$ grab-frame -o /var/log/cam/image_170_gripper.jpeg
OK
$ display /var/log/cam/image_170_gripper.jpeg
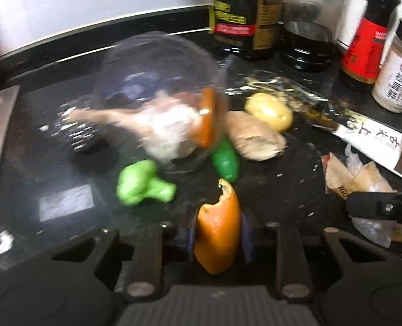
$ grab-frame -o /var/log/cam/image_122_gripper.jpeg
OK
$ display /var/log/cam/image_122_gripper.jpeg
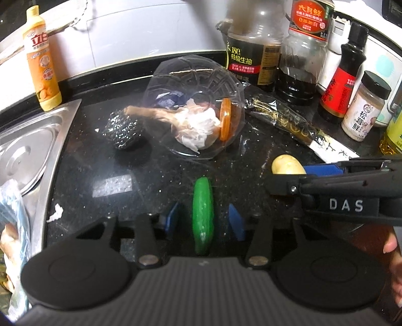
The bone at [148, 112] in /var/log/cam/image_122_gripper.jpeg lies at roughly 168 mm from the camera.
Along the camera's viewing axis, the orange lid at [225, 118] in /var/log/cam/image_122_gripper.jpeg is 176 mm out.
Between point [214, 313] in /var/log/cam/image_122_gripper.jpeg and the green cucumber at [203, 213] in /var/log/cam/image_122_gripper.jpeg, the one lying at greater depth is the green cucumber at [203, 213] in /var/log/cam/image_122_gripper.jpeg.
